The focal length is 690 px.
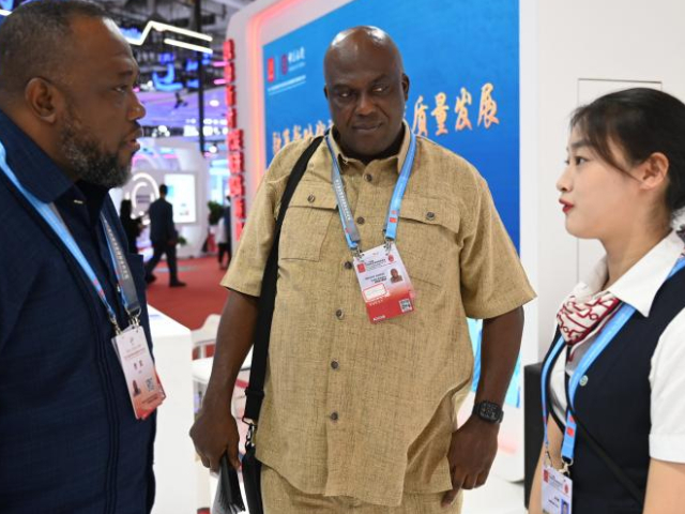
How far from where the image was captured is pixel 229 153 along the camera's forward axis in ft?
23.6

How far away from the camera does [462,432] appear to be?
1.62 meters

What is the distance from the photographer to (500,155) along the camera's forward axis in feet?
11.6

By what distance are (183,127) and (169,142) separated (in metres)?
8.38

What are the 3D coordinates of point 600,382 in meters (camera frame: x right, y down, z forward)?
(0.46, 0.22, 1.24)

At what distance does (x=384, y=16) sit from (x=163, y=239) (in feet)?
26.8

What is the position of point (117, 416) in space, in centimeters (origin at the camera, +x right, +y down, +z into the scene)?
(-40, 28, 123)

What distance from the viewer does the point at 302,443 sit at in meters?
1.58

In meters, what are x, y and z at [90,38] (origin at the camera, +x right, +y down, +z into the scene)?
(-0.45, -0.39, 1.23)

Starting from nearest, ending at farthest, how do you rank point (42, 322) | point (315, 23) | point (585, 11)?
point (42, 322) → point (585, 11) → point (315, 23)

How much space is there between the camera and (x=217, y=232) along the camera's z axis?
52.0ft

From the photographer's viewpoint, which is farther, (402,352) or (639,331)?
(402,352)

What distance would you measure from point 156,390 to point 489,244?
2.76 ft

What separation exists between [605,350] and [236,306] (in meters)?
0.88

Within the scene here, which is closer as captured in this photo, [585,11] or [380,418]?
[380,418]

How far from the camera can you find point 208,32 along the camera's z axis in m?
15.8

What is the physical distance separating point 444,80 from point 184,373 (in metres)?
2.21

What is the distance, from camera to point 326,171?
67.4 inches

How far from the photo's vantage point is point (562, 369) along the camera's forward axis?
1.38 metres

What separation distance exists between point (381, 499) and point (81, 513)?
0.66 metres

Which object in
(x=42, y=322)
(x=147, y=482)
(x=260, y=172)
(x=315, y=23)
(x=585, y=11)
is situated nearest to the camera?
(x=42, y=322)

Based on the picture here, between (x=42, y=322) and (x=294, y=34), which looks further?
(x=294, y=34)

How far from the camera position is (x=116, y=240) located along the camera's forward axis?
145 cm
